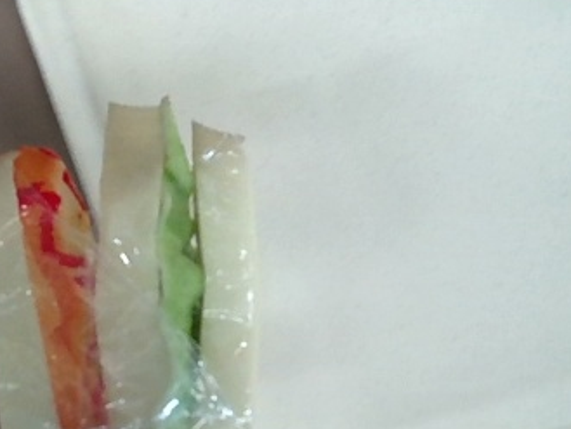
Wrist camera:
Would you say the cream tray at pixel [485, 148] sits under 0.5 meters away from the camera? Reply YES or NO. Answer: YES
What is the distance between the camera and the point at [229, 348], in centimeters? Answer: Around 11.7 centimeters.
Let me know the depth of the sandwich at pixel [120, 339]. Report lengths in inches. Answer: I'd say 4.4 inches.
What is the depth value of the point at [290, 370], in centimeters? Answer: Somewhere near 26.5 centimeters.
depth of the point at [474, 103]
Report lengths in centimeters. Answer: Close to 24.0 centimeters.
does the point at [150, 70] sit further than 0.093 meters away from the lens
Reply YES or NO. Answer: YES
